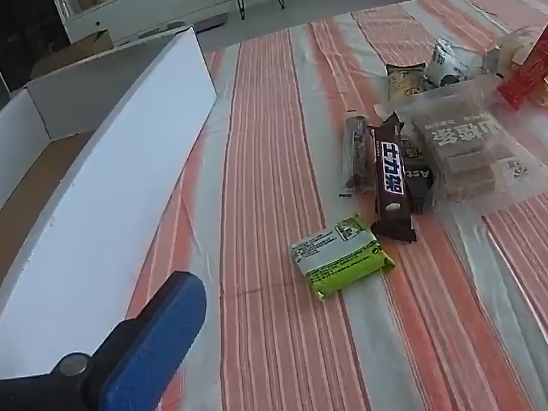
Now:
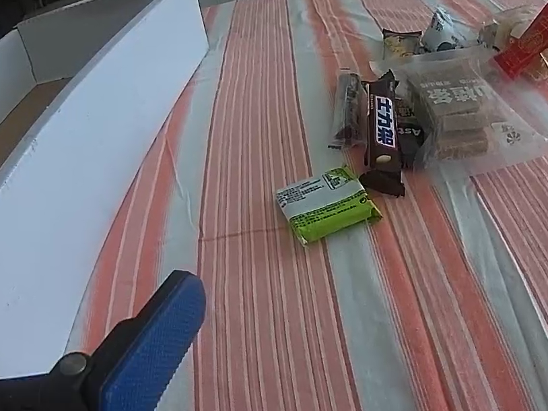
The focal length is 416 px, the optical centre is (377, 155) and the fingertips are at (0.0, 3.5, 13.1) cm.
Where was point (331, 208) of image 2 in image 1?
[345, 260]
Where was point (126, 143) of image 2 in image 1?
[142, 205]
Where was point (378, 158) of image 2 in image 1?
[388, 207]
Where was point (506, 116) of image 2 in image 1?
[512, 150]
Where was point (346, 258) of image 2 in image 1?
[363, 309]
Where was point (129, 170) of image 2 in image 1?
[148, 230]
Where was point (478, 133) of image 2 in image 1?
[485, 171]
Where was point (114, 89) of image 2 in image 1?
[123, 154]
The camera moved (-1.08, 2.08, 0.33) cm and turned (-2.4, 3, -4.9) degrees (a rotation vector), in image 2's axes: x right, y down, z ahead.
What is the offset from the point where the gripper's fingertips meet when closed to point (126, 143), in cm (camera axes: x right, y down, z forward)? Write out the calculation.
Match in image 1: (142, 205)
Lens distortion: too large to triangulate
Depth by eye ≈ 29.2 cm
Right of the camera ≈ -20.3 cm
Down from the camera ≈ -0.9 cm
Offset = (right, down, depth) − fingertips = (-20.3, -0.9, 29.2) − (0.0, 3.5, 13.1) = (-20.3, -4.4, 16.1) cm
Would closing now pinch that exact spot? no
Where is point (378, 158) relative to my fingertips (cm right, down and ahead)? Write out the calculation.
Match in image 1: (388, 207)
Lens distortion: small
With the camera's turn undone = (388, 207) rotated by (2.4, -3, 4.9) degrees = (363, 189)
Shift in y = 189 − 158 = 31 px
Pixels from centre = 189 − 155 = 34 px
Depth = (focal length × move down − pixels from centre × move ahead) / shift = (416 × 2.08 − 34 × 0.33) / 31 = (865.28 − 11.22) / 31 = 854.06 / 31 = 27.6 cm
Right of the camera = (x − centre x) × depth / focal length = (378 − 377) × 27.6 / 416 = 0.1 cm
Down from the camera = (y − centre y) × depth / focal length = (158 − 155) × 27.6 / 416 = 0.2 cm
Offset = (right, down, depth) − fingertips = (0.1, 0.2, 27.6) − (0.0, 3.5, 13.1) = (0.1, -3.3, 14.5) cm
Would closing now pinch that exact spot? no
